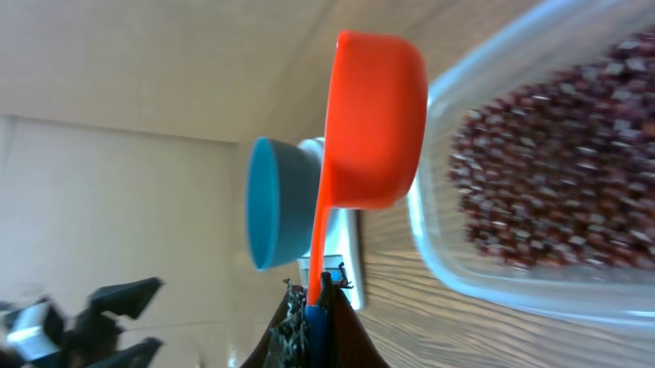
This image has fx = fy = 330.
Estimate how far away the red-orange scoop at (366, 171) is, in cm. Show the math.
Real size ≈ 2.9 cm
Opposite edges: (322, 166), (413, 177)
Size in pixels = √((413 - 322)² + (177 - 166)²) = 92 px
Distance from the camera = focal length · real size / size in pixels = 330 · 2.9 / 92 = 10.4 cm
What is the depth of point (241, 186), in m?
1.064
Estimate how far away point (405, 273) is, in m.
0.313
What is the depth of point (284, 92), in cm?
69.9
